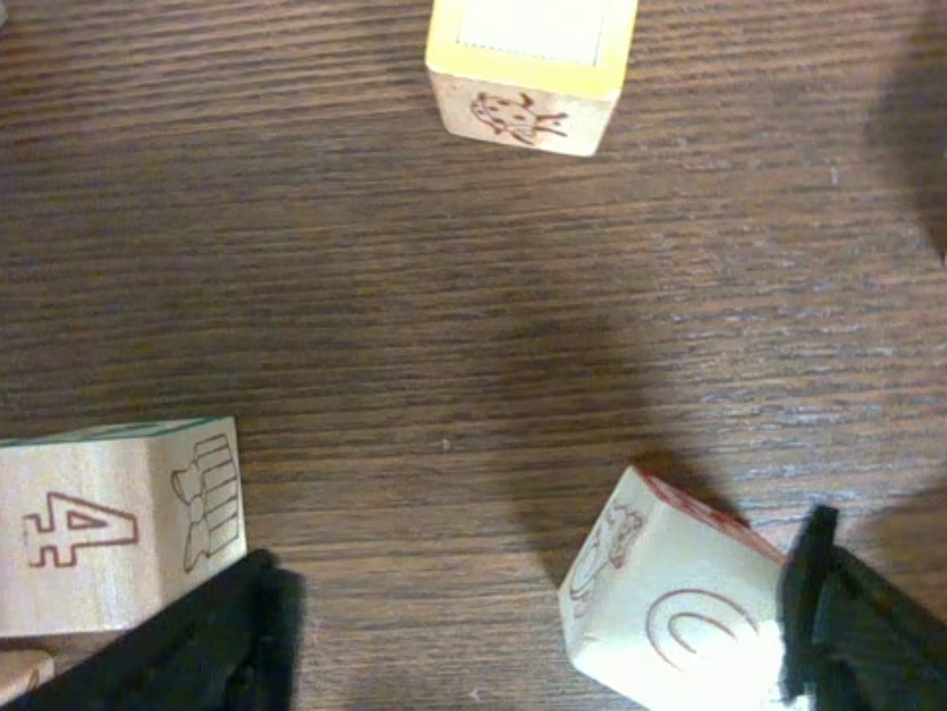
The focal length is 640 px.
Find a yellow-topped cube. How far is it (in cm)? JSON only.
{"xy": [531, 62], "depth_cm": 10.1}
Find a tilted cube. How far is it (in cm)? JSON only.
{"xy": [671, 601], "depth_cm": 10.3}
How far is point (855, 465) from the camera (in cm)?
13.2
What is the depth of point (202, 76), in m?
0.131
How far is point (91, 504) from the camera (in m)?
0.100
